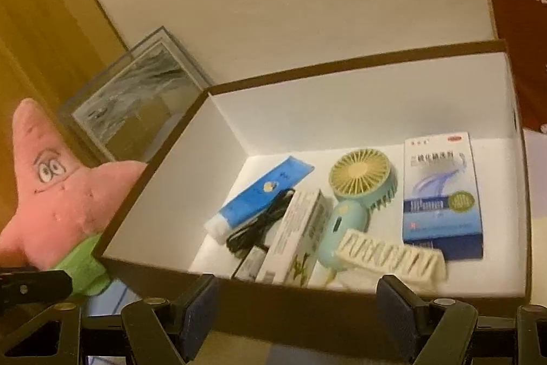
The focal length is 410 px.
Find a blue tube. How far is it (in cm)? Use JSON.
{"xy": [258, 195], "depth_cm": 45.8}
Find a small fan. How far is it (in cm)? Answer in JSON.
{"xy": [363, 176], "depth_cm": 38.2}
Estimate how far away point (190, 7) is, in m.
0.565
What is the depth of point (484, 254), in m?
0.309
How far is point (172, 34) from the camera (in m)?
0.606
